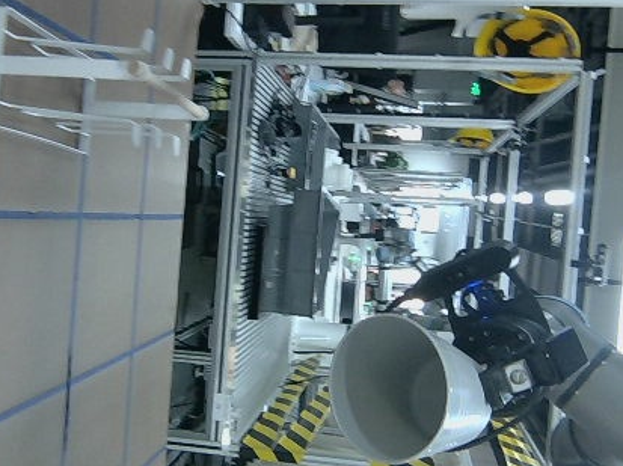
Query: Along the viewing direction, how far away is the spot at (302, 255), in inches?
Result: Roughly 85.3 inches.
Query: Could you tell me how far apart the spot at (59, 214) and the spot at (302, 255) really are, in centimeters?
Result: Roughly 128.8 centimeters.
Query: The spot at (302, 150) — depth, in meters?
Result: Roughly 2.459 meters.
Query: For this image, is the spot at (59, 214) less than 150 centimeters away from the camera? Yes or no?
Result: Yes.
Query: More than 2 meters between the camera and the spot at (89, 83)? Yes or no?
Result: No.
